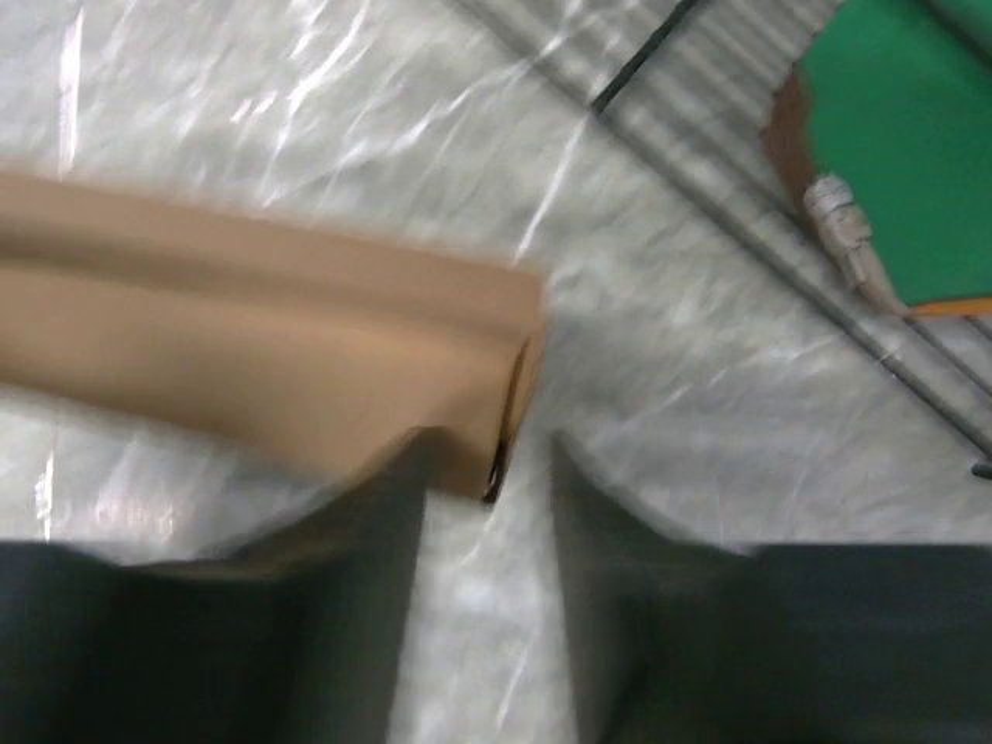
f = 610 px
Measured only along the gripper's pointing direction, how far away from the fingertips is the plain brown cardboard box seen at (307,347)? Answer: 1.0 cm
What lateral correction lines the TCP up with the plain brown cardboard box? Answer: 4.0 cm left
